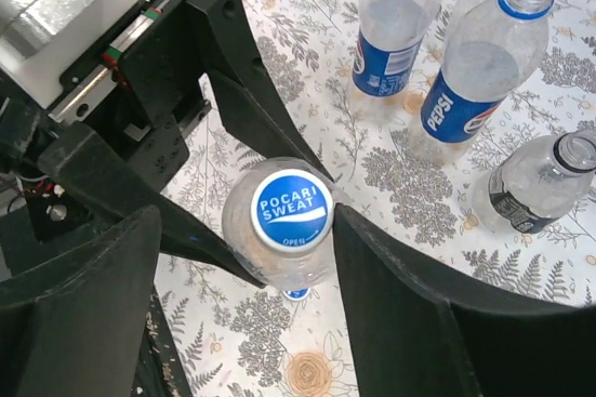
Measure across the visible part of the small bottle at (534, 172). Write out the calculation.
Physical size ≈ 6.1 cm
Edges: (518, 150), (566, 213)
Size in the image = √((566 - 518)² + (213 - 150)²) = 79 px
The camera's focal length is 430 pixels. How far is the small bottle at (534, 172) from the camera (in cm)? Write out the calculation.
Depth = focal length × physical size / size in the image = 430 × 6.1 / 79 = 33.2 cm
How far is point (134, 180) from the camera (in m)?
0.17
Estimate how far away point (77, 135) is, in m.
0.15
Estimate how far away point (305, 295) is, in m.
0.42
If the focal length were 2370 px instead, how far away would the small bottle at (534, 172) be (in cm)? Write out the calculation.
Depth = focal length × physical size / size in the image = 2370 × 6.1 / 79 = 183.0 cm
